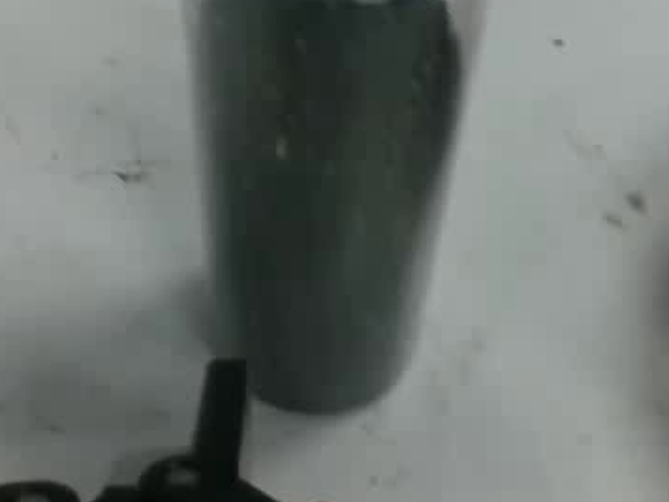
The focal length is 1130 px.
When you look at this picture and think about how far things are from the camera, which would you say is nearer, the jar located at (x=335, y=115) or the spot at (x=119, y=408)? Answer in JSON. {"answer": "jar located at (x=335, y=115)"}
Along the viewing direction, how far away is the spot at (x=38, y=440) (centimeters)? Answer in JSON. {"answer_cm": 31.9}
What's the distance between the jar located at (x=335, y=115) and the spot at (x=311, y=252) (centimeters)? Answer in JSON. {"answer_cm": 4.8}
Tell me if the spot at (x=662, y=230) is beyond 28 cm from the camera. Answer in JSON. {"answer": true}
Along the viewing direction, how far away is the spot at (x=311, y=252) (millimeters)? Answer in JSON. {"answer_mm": 262}
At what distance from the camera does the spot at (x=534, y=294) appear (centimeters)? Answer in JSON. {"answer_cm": 35.6}
